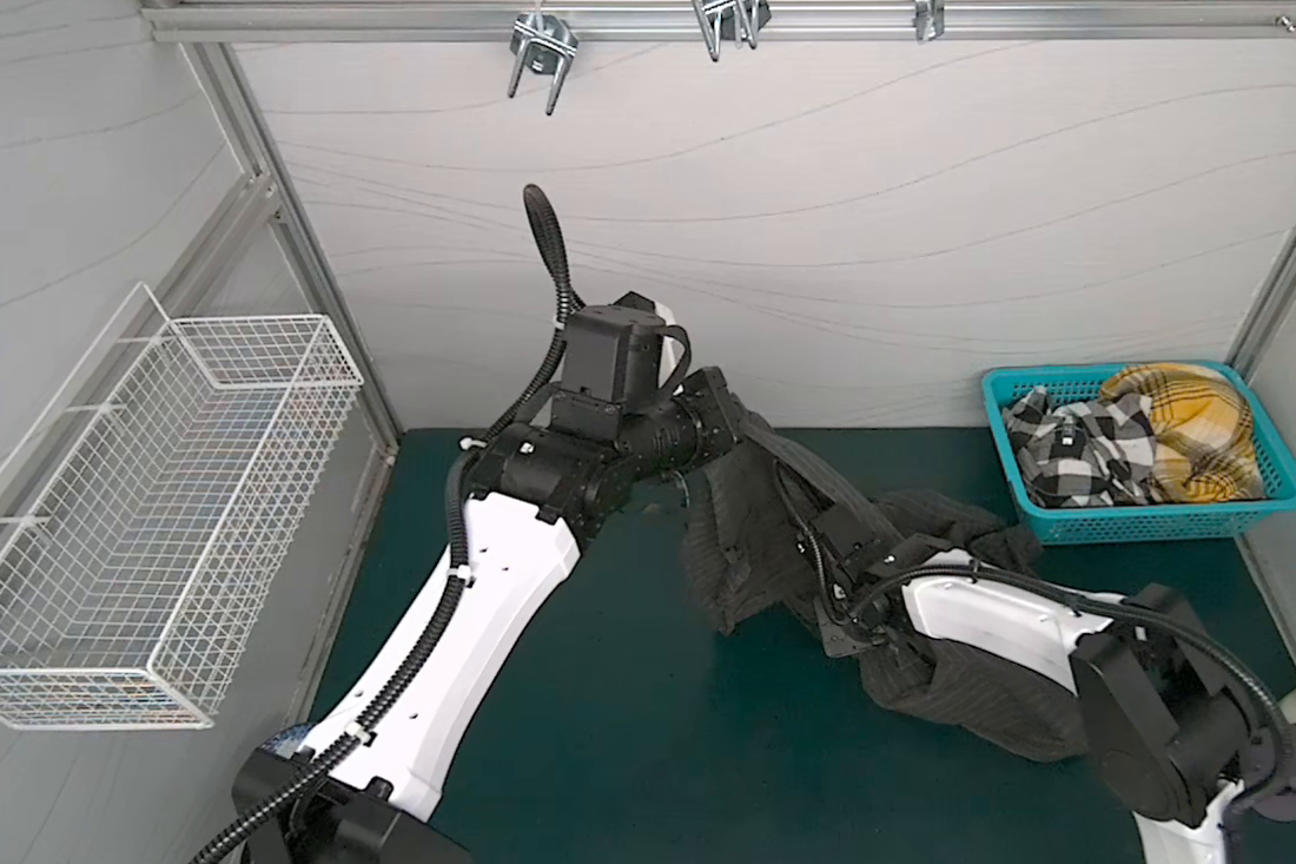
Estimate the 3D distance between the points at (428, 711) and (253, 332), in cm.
51.2
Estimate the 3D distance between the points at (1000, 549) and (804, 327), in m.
0.40
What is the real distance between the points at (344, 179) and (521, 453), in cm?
65.9
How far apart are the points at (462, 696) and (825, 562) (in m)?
0.40
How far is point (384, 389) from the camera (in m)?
1.22
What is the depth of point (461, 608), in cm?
47.9
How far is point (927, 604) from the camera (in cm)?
69.2
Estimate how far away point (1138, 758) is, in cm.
53.3
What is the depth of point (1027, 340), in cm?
118.1
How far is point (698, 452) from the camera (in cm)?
67.6
